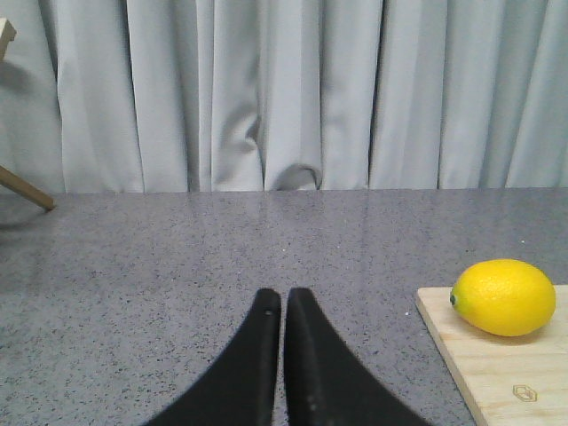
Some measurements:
- depth to the spot at (x=493, y=333) (cm): 38.1
- the lemon seen at (x=505, y=297) camera depth (cm): 36.5
- the spot at (x=343, y=307) depth (from camera) (cm): 45.8
- farther from camera (the spot at (x=161, y=156) vs the spot at (x=244, y=256)): spot at (x=161, y=156)
- more remote of the spot at (x=154, y=325) and the spot at (x=235, y=343): spot at (x=154, y=325)
- the spot at (x=449, y=272) camera depth (cm): 52.0
- 3D dist the spot at (x=154, y=325) to the lemon seen at (x=505, y=297) (cm): 32.1
- Distance (the spot at (x=235, y=343), the spot at (x=449, y=272)) (cm): 48.5
